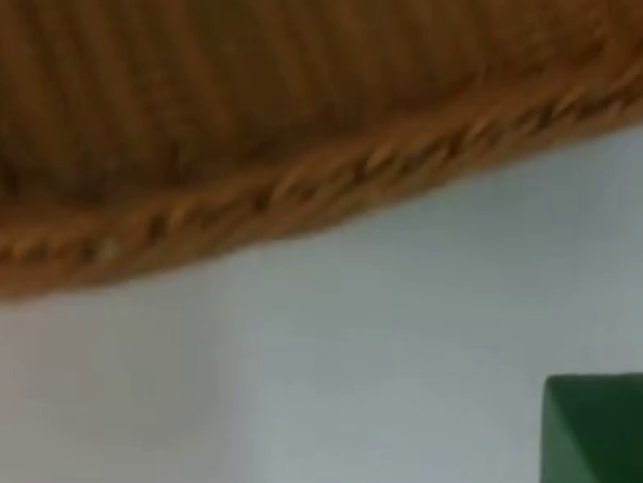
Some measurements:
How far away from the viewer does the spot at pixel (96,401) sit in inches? 10.6 inches
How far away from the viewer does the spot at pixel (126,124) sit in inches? 10.9 inches
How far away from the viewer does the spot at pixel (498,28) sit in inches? 12.4 inches
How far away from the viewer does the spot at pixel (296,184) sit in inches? 8.9 inches
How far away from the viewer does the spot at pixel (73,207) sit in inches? 10.3 inches
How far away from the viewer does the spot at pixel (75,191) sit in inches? 10.5 inches
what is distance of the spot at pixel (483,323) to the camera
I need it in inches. 11.9 inches
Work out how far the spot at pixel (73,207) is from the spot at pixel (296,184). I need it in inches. 2.6 inches
